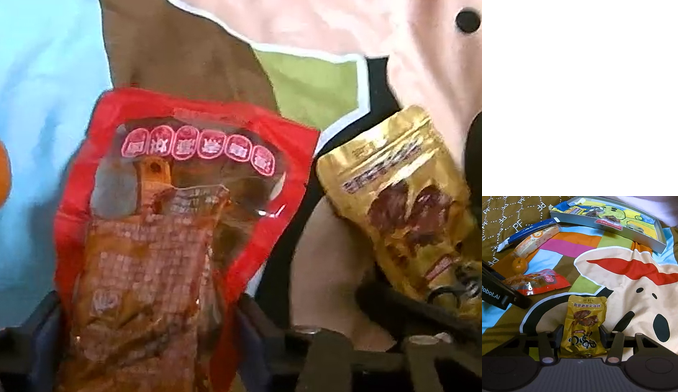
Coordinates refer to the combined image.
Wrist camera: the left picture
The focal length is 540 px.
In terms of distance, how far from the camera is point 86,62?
19.5 centimetres

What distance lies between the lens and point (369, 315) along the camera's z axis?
0.629 ft

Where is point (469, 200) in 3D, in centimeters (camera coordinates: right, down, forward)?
(10.1, 0.3, 22.2)

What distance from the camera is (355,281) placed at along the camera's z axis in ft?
0.651

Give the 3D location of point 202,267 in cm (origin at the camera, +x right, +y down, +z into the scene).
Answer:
(-0.9, 1.7, 12.8)

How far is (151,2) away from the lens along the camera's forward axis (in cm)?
21.4

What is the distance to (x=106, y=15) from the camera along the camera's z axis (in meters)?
0.203

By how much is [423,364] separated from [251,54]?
15.8 cm

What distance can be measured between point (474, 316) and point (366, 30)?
13.8cm

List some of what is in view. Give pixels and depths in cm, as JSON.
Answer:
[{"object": "red snack pouch", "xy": [181, 215], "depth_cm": 13.6}]

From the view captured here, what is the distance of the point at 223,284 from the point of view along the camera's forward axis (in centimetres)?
13.5

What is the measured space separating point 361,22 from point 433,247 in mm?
112

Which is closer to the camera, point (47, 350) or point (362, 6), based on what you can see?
point (47, 350)

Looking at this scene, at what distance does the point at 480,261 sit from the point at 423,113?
69mm

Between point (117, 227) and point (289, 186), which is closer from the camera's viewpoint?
point (117, 227)

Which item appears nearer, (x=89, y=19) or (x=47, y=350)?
(x=47, y=350)

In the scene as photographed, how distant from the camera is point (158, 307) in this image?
0.122 m

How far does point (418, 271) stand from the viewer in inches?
7.90
